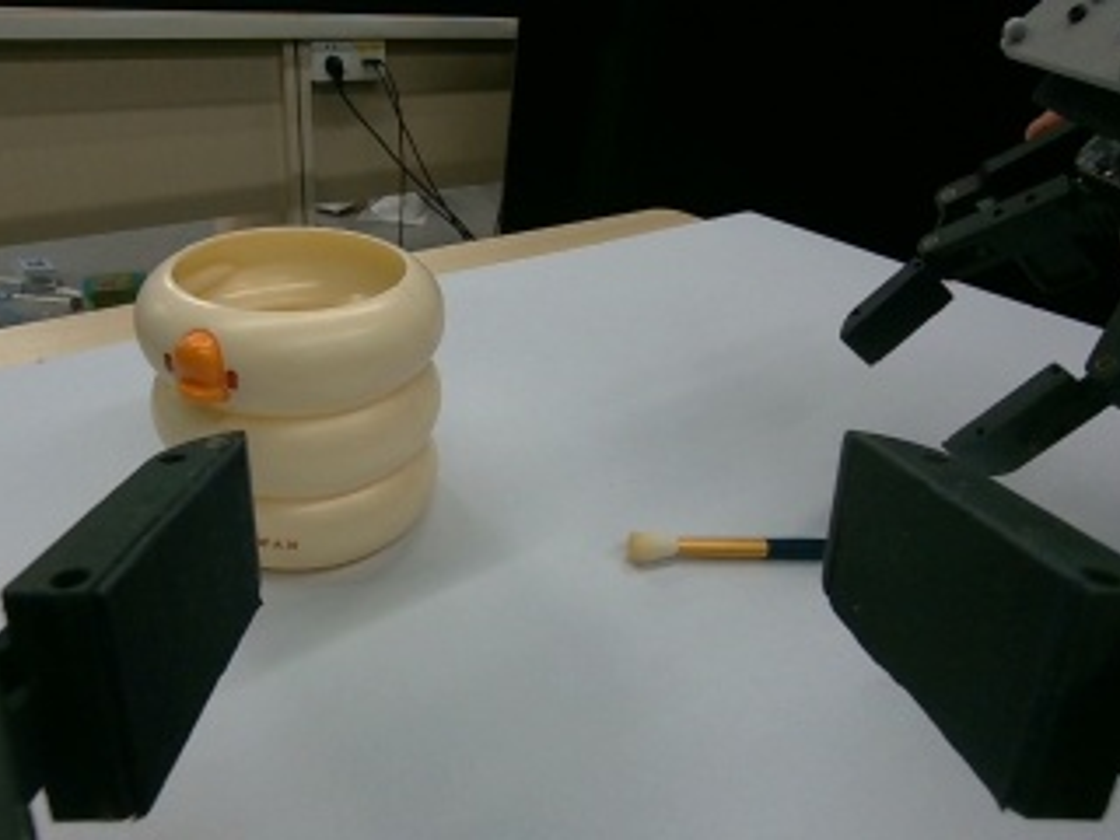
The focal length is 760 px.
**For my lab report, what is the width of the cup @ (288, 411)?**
0.095 meters.

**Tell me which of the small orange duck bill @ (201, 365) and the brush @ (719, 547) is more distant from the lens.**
The brush.

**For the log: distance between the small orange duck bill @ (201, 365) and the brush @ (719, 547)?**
0.195 meters.

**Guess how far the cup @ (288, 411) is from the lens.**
0.227 meters.

